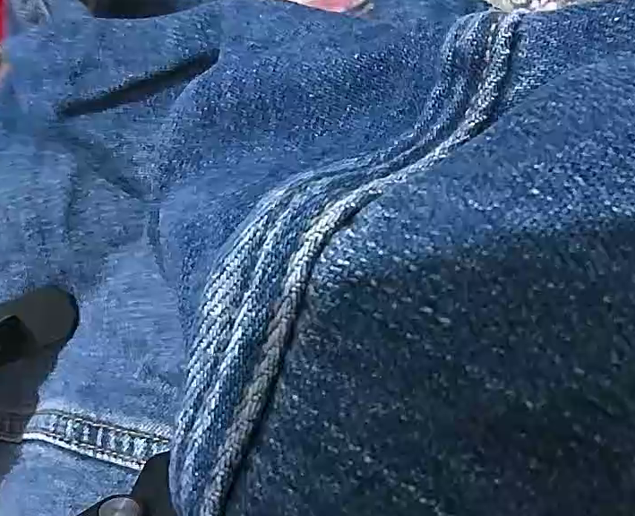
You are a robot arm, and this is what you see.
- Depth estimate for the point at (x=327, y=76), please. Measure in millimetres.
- 97mm or so.
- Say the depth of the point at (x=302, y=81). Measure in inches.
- Its depth is about 4.0in.
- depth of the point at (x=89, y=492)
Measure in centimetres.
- The camera is 12.3cm from the point at (x=89, y=492).
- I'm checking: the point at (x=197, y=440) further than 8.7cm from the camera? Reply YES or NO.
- NO
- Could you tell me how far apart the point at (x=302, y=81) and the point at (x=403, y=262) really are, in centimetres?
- Looks like 5.7cm.
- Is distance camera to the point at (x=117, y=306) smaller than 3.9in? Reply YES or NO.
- NO
